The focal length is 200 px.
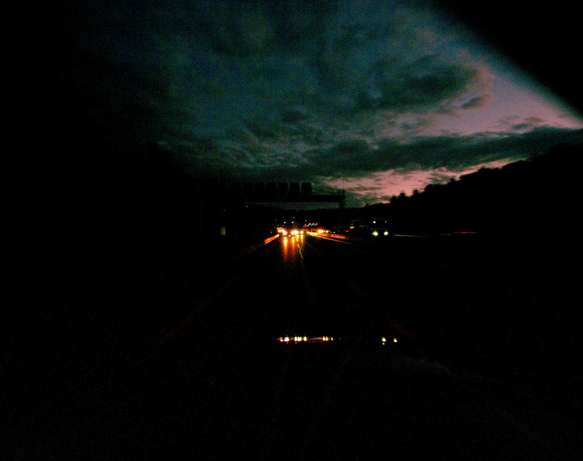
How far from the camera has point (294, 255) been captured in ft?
42.9

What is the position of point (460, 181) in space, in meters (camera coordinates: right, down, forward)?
(40.17, -12.24, 49.12)

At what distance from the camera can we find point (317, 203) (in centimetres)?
3096

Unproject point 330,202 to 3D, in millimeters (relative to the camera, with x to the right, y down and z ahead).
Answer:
(5747, -4595, 31183)

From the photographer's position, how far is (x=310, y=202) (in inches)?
1233

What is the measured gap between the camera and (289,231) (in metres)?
48.3

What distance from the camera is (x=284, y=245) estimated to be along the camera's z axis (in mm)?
21195

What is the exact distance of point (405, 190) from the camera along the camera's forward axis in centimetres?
6890

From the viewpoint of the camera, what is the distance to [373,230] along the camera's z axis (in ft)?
128

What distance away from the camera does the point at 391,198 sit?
250 ft

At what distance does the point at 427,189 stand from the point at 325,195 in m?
47.1

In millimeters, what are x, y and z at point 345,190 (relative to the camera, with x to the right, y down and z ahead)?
(7966, -6310, 30805)

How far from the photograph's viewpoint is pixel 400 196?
6957 centimetres

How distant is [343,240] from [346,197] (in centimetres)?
1106
